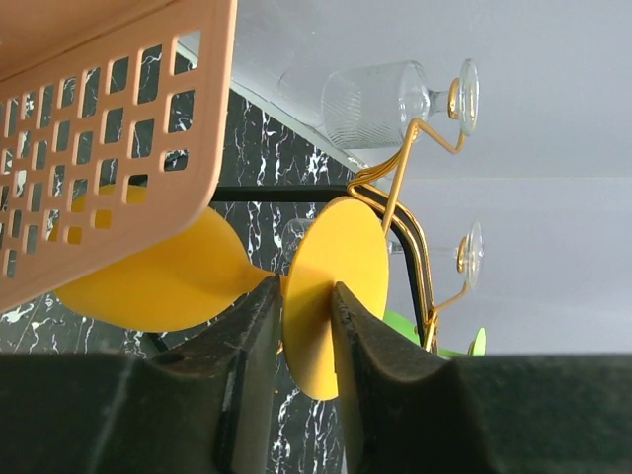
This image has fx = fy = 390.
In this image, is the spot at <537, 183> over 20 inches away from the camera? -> Yes.
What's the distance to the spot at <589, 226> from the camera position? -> About 27.2 inches.
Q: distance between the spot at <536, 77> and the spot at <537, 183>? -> About 13.7 inches.
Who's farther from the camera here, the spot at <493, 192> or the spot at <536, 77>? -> The spot at <493, 192>.
